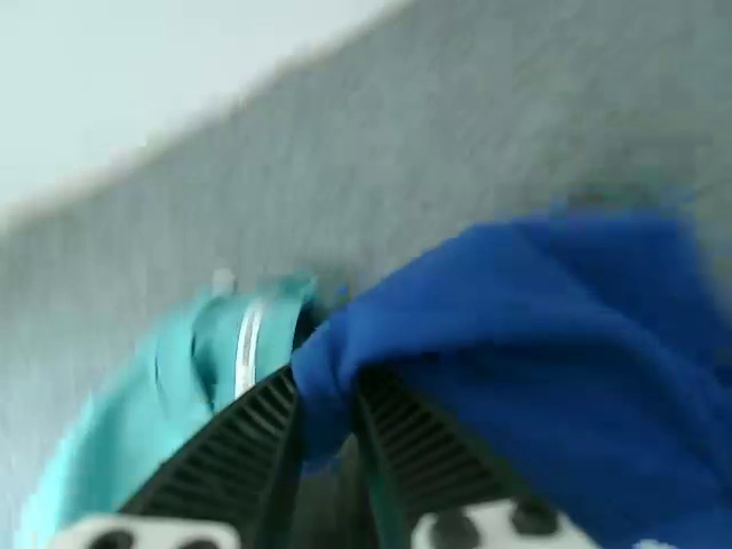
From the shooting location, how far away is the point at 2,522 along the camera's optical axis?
41.6cm

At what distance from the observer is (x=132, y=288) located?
1.415 feet

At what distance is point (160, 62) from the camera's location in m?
0.415

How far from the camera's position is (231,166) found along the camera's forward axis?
1.397ft

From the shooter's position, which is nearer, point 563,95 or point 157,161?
point 563,95

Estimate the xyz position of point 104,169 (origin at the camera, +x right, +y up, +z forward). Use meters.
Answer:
(-0.247, 0.101, 0.494)

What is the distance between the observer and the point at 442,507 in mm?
81

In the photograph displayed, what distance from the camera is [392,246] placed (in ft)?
1.125

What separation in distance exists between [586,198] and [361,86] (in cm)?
18.9

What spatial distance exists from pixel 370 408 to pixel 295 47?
1.286 ft

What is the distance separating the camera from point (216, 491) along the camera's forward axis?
0.084 metres

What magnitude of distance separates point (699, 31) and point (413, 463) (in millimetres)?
337

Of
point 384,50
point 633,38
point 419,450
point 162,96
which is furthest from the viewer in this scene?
point 162,96

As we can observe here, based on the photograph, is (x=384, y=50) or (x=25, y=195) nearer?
(x=384, y=50)

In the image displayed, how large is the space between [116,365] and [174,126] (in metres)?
0.217

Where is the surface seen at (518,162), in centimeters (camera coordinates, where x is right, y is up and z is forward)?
(9.8, 7.1, 32.5)

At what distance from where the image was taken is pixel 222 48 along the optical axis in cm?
41.8
